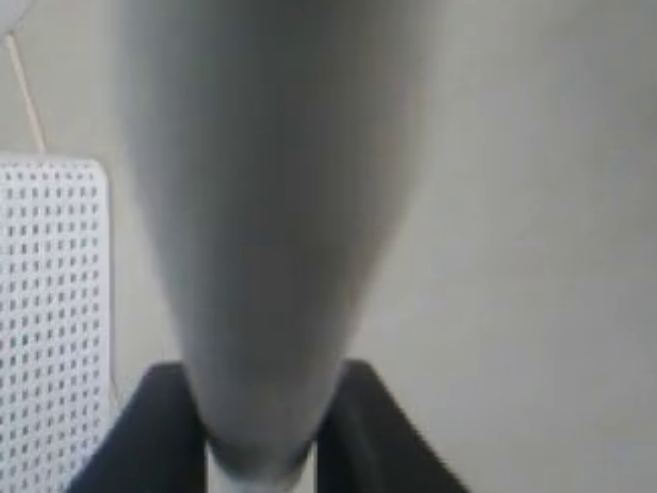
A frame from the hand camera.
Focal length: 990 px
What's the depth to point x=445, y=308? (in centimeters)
around 40.6 centimeters
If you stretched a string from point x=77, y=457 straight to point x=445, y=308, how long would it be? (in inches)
around 10.4 inches
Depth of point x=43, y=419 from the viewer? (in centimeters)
around 54.3 centimeters
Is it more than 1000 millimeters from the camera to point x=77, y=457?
nope
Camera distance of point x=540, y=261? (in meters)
around 0.374 meters
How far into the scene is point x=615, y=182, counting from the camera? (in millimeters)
around 351 millimeters
